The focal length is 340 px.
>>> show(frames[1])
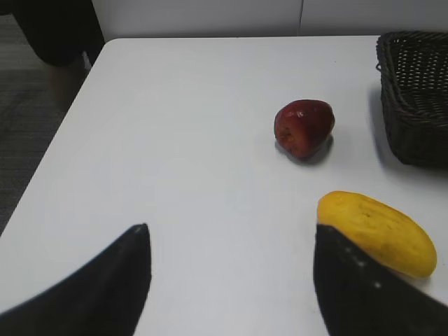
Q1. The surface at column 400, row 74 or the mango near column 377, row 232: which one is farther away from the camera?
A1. The surface at column 400, row 74.

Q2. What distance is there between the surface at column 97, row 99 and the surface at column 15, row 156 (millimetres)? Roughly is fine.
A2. 1083 mm.

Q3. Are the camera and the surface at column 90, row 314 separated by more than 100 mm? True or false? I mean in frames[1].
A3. False.

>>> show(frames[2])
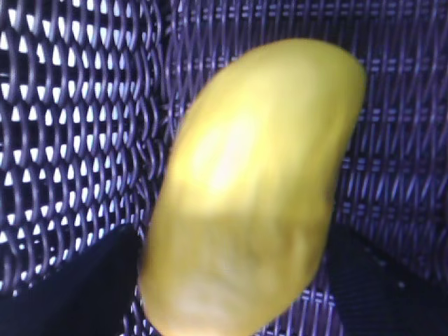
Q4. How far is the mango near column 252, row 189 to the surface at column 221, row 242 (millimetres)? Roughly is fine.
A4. 19 mm.

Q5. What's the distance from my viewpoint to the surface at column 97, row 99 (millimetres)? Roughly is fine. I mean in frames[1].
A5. 575 mm.

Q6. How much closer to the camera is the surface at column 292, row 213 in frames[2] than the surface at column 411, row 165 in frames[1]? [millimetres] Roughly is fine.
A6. 350 mm.

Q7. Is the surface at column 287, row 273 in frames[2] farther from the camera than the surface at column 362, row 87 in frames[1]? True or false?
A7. False.

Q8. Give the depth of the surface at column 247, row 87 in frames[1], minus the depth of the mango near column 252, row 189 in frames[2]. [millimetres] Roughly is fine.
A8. 482 mm.

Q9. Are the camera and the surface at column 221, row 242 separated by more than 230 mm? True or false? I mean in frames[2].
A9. False.

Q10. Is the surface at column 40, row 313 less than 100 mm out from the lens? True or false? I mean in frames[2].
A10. True.

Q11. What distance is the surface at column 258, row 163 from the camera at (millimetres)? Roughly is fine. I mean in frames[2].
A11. 103 mm.

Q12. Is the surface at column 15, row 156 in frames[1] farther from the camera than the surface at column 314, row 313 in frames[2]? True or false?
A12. True.

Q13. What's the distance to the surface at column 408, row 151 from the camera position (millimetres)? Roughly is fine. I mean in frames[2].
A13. 150 mm.

